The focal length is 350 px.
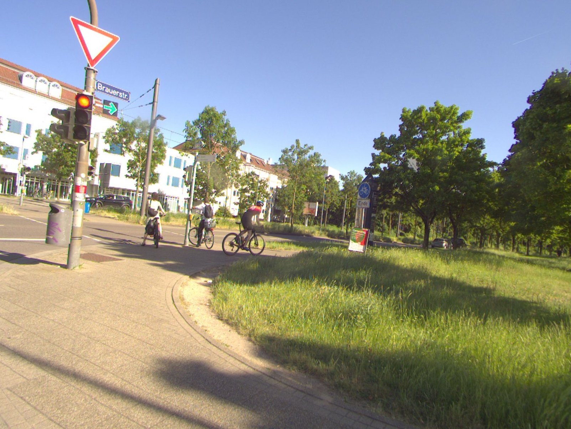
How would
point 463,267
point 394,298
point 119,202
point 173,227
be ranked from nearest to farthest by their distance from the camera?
point 394,298 → point 463,267 → point 173,227 → point 119,202

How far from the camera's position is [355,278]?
7562 mm

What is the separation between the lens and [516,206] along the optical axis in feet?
90.8

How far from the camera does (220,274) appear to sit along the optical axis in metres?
8.13

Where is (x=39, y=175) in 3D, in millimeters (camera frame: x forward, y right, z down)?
(50839, -34456, -5179)

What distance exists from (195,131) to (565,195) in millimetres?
21384

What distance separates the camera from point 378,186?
82.1 ft

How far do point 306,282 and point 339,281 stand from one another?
0.89 meters

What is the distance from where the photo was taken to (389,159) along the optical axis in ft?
82.1

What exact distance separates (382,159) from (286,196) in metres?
23.8

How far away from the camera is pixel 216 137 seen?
88.3ft

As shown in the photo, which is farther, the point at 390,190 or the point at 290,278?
the point at 390,190

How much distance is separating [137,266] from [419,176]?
21002 mm

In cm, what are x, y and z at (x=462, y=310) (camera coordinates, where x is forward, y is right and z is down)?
(584, 301, 156)

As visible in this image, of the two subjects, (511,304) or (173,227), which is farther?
(173,227)

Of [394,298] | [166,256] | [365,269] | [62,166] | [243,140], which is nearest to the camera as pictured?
[394,298]

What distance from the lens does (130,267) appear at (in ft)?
25.2

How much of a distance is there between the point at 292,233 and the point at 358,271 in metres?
23.6

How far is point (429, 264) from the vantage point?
11.8m

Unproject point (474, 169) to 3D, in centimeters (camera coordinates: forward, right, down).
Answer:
(2485, 1357, -308)

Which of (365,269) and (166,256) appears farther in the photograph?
(166,256)

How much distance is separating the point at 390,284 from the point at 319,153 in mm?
26990

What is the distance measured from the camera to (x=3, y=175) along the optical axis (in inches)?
1938
